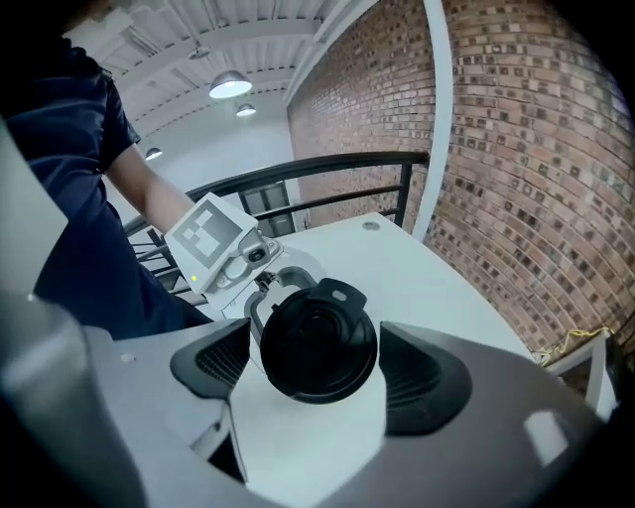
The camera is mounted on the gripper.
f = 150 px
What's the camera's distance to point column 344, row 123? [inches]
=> Close to 58.7 in.
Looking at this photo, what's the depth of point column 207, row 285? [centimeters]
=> It's about 12.0 cm away.
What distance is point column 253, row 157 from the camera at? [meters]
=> 4.020 m from the camera.
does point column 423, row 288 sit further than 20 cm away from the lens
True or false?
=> true
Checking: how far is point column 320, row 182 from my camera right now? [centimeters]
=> Depth: 283.1 cm.
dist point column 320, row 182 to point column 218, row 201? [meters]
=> They're about 3.003 m apart.
